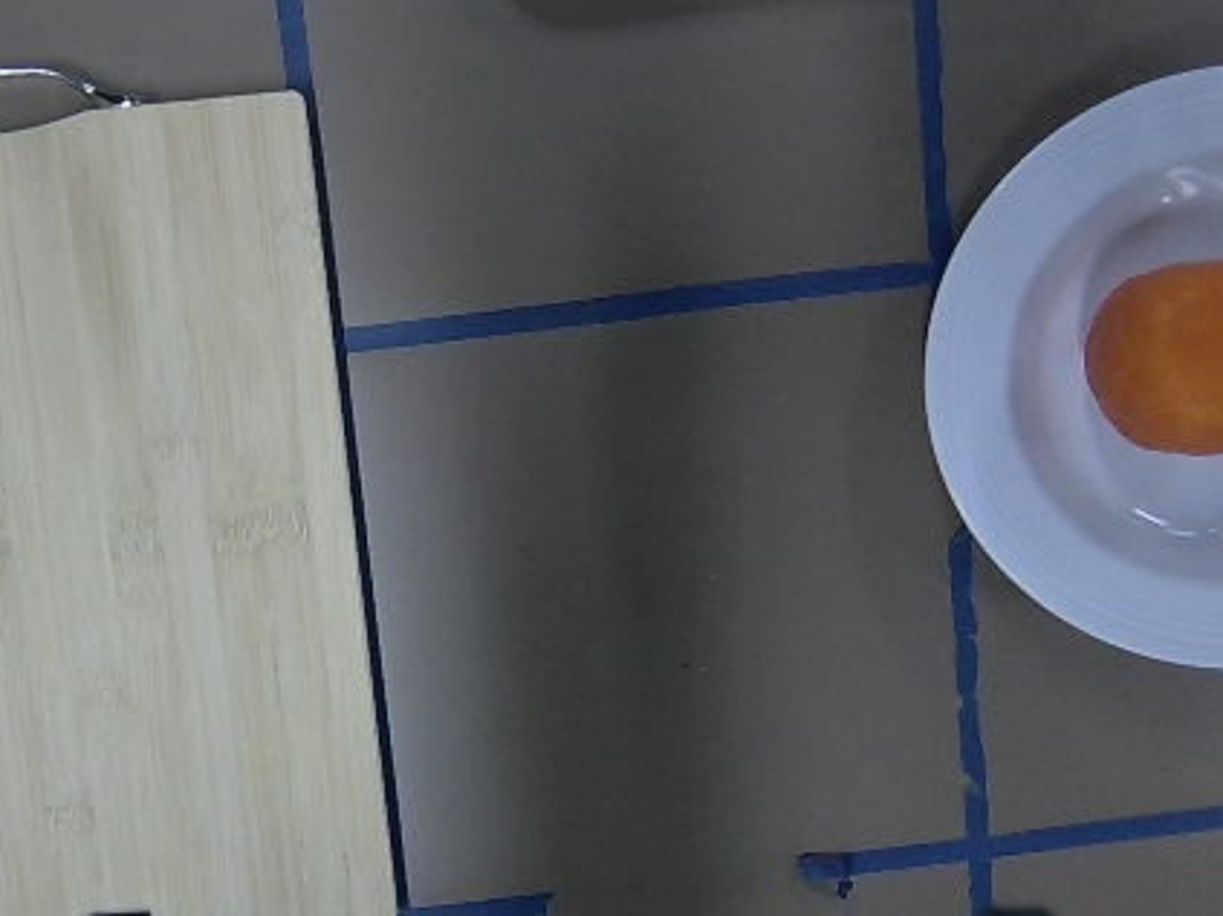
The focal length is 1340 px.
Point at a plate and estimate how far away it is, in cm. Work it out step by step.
Position in the image: (1183, 559)
Endpoints: (1146, 85), (1146, 654)
Size in pixels = 654 - 85 = 569 px
True size ≈ 21.6 cm
Depth = focal length · true size / size in pixels = 1340 · 21.6 / 569 = 50.9 cm
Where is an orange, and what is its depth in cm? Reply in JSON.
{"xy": [1198, 345], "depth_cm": 47.0}
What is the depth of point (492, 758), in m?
0.544
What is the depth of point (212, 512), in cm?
52.0
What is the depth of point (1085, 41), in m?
0.518
